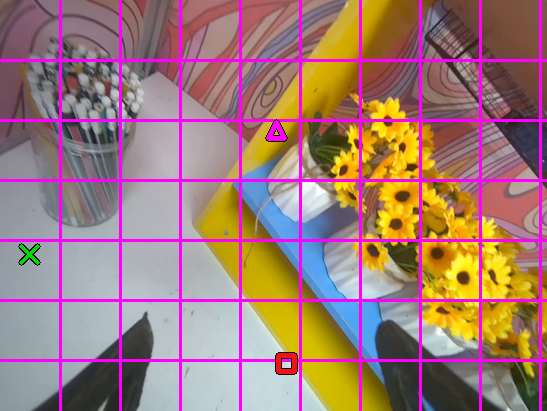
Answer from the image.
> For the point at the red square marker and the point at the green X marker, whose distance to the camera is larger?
the point at the red square marker
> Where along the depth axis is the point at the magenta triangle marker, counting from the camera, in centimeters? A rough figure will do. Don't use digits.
twenty-six centimetres
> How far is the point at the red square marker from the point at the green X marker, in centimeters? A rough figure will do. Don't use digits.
thirty-six centimetres
